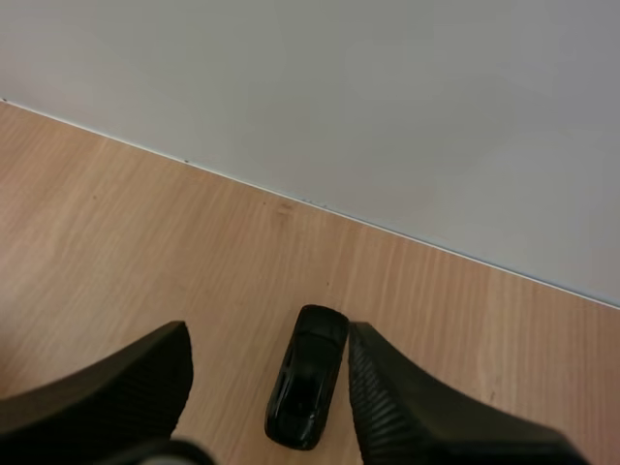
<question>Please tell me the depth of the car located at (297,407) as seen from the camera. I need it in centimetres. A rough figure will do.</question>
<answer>Maybe 17 centimetres.</answer>
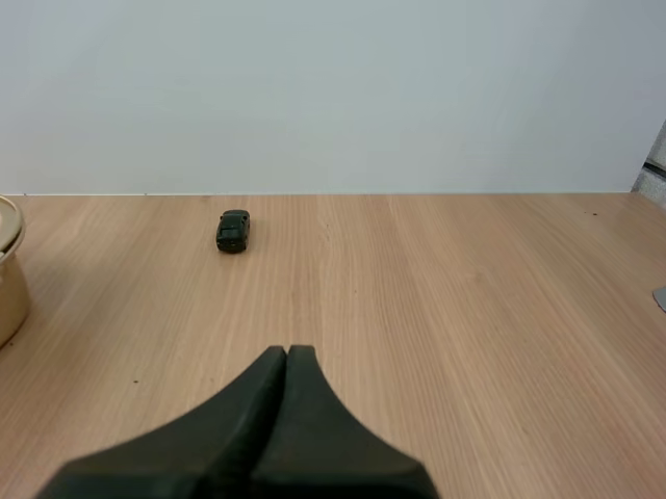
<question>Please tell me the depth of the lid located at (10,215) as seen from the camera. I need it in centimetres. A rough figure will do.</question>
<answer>Maybe 29 centimetres.</answer>
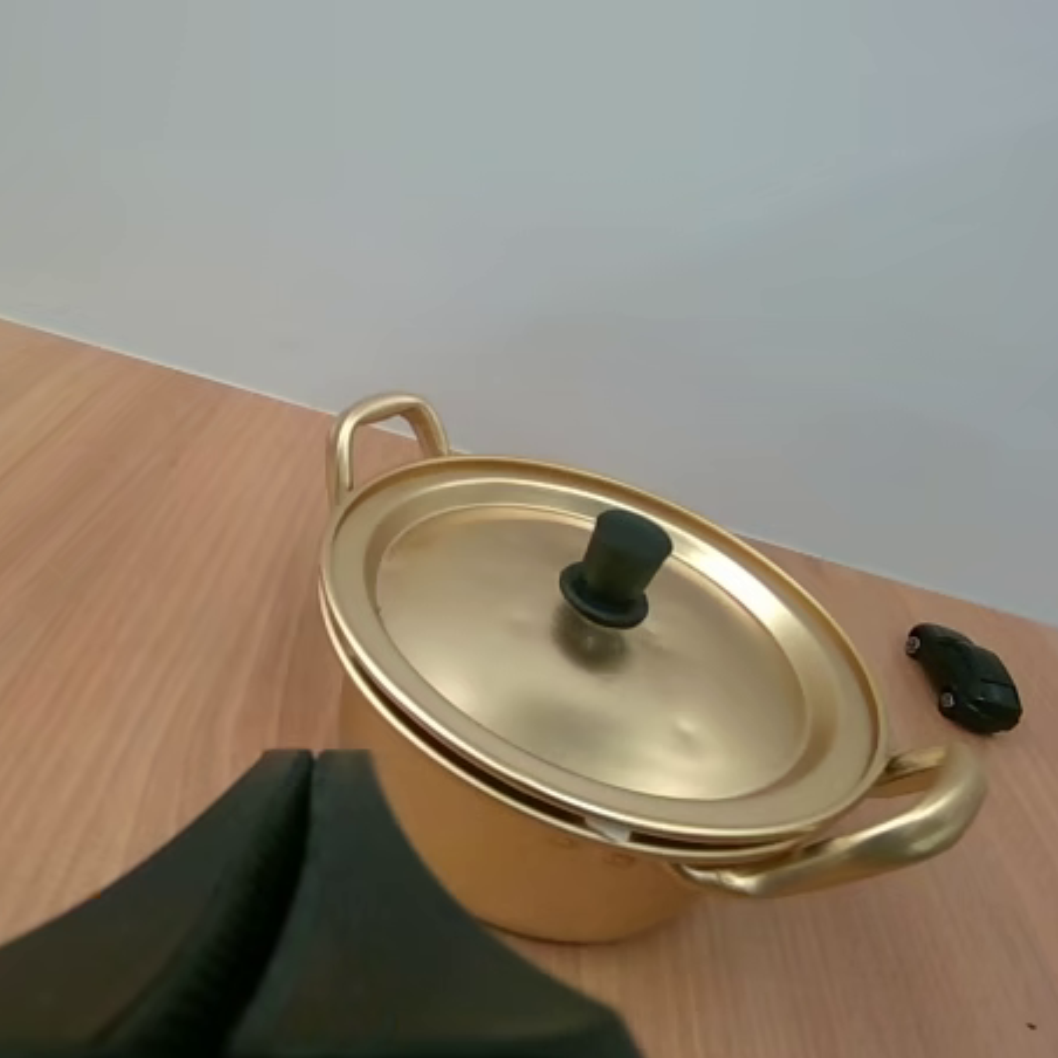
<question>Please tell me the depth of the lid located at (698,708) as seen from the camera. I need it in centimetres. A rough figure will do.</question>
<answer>Maybe 23 centimetres.</answer>
